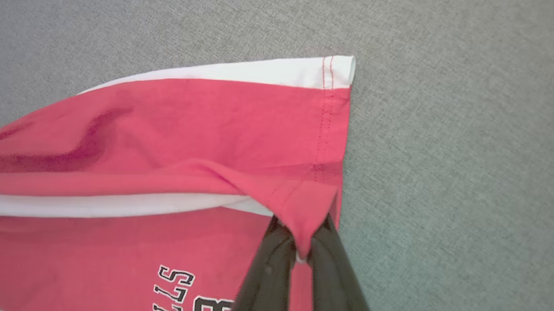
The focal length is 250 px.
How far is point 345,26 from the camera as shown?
0.190 metres

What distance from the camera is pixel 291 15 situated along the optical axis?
0.205 metres

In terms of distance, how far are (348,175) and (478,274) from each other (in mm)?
101

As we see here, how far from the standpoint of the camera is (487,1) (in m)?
0.164

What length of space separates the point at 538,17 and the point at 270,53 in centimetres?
18.5

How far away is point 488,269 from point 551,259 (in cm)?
3.6

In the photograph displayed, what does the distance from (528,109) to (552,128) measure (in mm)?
18

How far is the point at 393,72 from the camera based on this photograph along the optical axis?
174 millimetres

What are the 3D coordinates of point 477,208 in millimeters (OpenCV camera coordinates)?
(125, 33, 146)

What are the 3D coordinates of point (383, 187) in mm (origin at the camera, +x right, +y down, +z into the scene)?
(72, 22, 166)

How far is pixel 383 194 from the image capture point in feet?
0.543

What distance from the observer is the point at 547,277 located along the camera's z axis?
5.11 inches

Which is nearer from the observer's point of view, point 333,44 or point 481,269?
point 481,269

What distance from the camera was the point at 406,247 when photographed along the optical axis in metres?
0.157

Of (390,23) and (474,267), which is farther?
(390,23)

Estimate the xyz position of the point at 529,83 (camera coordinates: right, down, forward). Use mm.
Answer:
(160, -46, 147)

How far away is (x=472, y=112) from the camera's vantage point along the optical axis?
6.10 inches

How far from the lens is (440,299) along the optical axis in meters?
0.147

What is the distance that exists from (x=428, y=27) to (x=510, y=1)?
56 mm

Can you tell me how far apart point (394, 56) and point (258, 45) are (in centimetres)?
10.3
